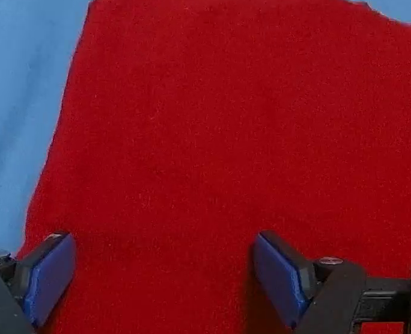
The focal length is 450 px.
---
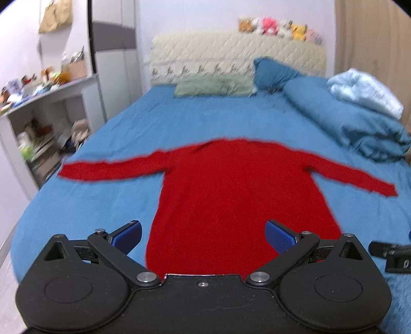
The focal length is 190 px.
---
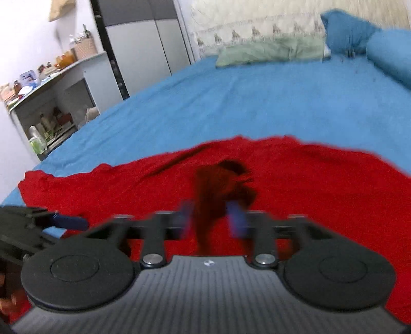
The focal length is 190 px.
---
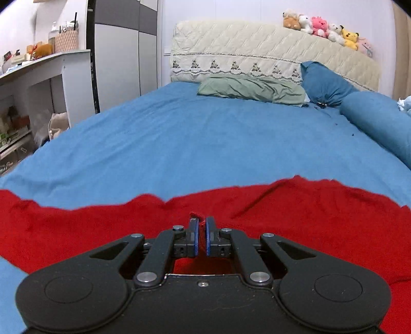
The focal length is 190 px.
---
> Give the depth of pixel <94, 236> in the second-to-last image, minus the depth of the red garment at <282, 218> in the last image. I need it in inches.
-6.3
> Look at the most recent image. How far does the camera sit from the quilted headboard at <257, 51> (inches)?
44.1
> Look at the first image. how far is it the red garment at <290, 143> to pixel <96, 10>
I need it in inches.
5.0
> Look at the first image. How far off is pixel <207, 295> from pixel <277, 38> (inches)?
6.0
